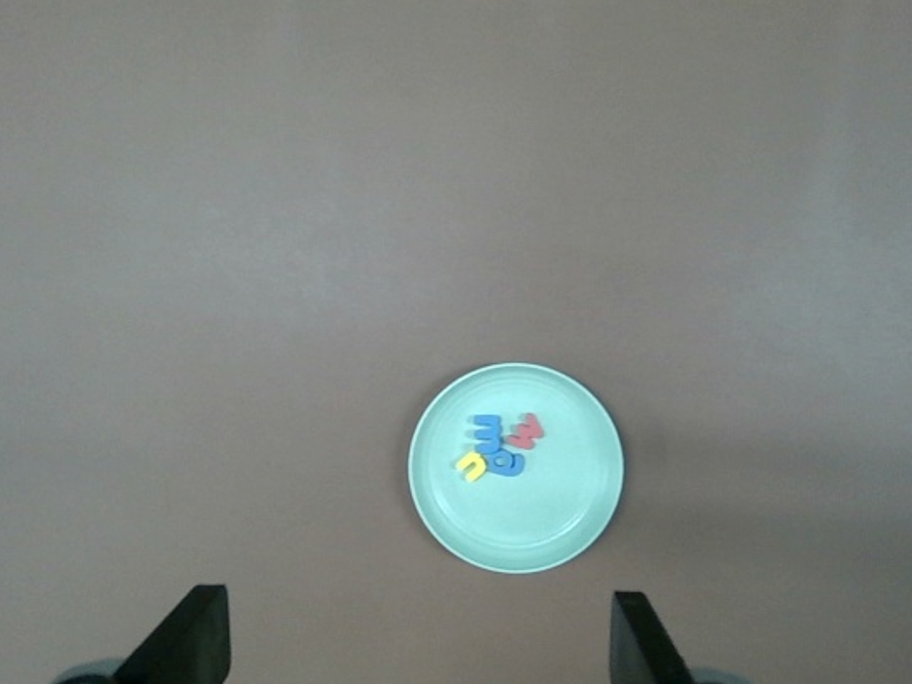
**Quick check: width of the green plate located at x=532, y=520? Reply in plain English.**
0.200 metres, roughly.

